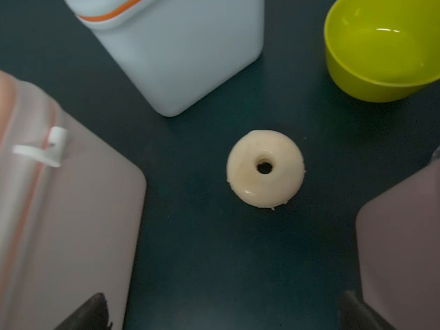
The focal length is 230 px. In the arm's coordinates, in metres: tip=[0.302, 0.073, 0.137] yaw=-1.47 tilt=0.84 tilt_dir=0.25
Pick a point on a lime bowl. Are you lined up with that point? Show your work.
Lime bowl: at (395, 40)
Spot straight below the gripper: (242, 288)
Error right in the image ≈ 0.169 m
Error up in the image ≈ 0.228 m
Image right, in the arm's axes = (cos(yaw), sin(yaw)) = (cos(-1.47), sin(-1.47)) = (0.101, -0.995)
Image up, in the arm's axes = (-sin(yaw), cos(yaw)) = (0.995, 0.101)
Move = error right × image right + error up × image up = 0.169 × (0.101, -0.995) + 0.228 × (0.995, 0.101) = (0.244, -0.145) m
Target = tip + move = (0.302, 0.073) + (0.244, -0.145) = (0.546, -0.072) m
Length of the move = √(0.244² + (-0.145)²) = 0.284 m
Lined up (within 0.02 m)? 0.284 ≥ 0.02, so no
